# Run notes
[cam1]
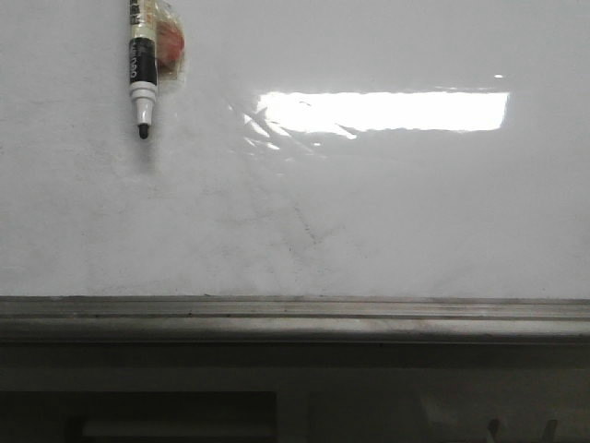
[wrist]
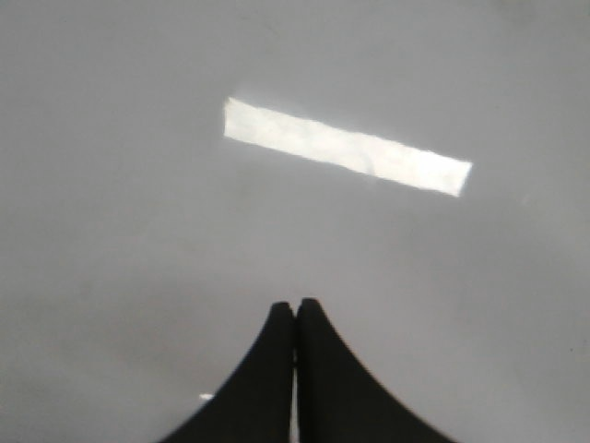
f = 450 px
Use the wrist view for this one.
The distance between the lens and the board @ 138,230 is 0.20 m.
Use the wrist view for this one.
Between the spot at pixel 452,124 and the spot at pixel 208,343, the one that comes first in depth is the spot at pixel 208,343.
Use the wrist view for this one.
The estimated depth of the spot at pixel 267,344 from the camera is 0.09 m.
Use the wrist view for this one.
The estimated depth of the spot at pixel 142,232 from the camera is 0.20 m.
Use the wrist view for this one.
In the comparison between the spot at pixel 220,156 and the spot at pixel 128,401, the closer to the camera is the spot at pixel 128,401.
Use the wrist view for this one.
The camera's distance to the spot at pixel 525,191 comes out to 0.21 m.
